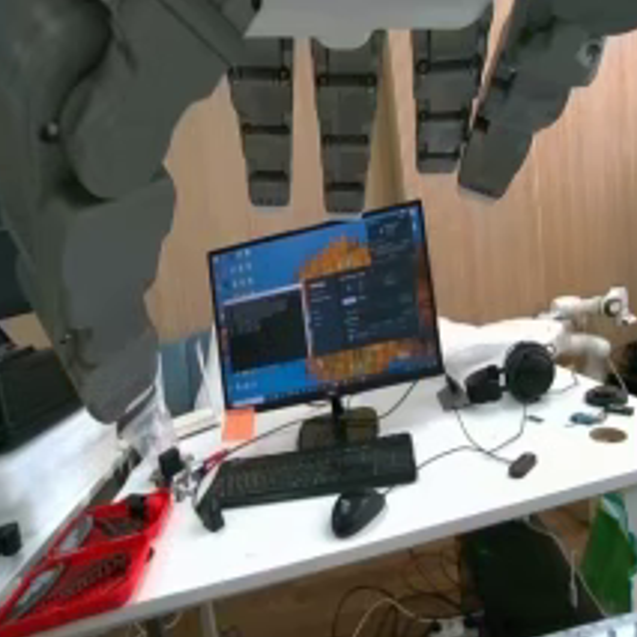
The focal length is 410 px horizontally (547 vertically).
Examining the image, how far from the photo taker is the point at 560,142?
2.559 m

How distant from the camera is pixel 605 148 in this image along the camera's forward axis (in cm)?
260.8

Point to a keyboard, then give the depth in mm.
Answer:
(315, 474), 830 mm

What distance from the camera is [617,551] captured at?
3.573 feet

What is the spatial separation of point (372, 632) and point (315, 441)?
84.0 cm

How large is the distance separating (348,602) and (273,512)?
106.1 centimetres

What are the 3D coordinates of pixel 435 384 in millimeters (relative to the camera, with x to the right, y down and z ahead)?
(339, 144, 1188)

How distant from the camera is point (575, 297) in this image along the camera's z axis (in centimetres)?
246.6

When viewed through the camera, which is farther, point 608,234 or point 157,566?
point 608,234

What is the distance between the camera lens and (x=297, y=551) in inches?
25.60

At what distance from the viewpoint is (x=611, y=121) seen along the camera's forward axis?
102.21 inches

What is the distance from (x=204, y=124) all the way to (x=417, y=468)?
2.299 m

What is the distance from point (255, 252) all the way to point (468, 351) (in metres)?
0.573

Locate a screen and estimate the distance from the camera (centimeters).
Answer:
[333,312], 100.3 centimeters

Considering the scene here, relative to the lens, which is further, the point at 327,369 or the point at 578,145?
the point at 578,145

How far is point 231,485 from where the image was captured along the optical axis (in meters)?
0.851

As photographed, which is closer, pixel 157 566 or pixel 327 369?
pixel 157 566

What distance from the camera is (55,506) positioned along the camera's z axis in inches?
36.43

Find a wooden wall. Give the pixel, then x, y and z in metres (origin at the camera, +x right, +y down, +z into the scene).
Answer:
(581, 201), at (1.698, -0.567, 2.616)

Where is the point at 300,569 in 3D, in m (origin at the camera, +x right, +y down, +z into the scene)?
(-0.028, 0.294, 0.630)
